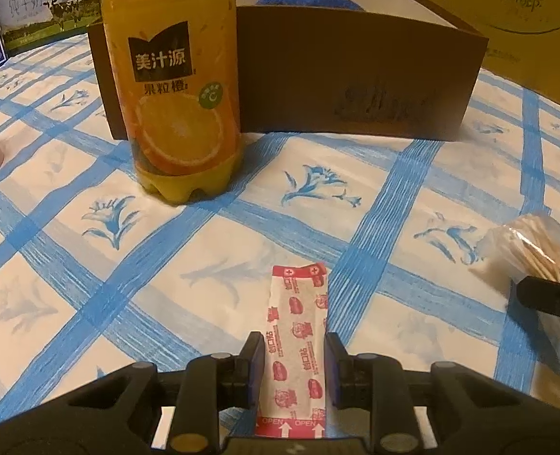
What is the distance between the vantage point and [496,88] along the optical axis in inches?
17.38

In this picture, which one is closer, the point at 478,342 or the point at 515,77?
the point at 478,342

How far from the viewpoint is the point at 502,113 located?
38.9 cm

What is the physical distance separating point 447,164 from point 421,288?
143 mm

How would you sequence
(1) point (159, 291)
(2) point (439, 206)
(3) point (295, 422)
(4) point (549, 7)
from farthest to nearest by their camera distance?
(4) point (549, 7)
(2) point (439, 206)
(1) point (159, 291)
(3) point (295, 422)

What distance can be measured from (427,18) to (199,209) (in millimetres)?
341

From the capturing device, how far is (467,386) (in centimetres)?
7.7

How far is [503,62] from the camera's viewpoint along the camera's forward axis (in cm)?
47.2

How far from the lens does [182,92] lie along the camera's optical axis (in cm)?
19.9

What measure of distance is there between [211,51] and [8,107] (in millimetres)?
426

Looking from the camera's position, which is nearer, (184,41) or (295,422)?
(295,422)

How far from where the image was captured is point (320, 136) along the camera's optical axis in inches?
12.35

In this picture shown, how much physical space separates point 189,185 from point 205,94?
6.9 centimetres

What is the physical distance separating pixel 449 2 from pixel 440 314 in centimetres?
54.0

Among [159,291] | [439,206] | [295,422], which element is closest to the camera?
[295,422]

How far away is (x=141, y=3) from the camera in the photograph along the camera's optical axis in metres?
0.16

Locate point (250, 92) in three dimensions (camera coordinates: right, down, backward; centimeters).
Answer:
(-2.5, -11.4, -28.7)

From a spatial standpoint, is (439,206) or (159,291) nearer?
(159,291)

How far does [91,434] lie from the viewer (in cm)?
5.4

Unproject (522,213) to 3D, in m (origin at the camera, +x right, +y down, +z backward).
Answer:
(0.208, -0.016, -0.258)

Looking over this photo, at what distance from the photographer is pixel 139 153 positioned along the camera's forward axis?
23.7 centimetres

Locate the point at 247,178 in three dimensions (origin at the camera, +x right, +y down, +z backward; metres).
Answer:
(-0.025, -0.037, -0.275)

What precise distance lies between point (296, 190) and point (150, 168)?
0.355 feet
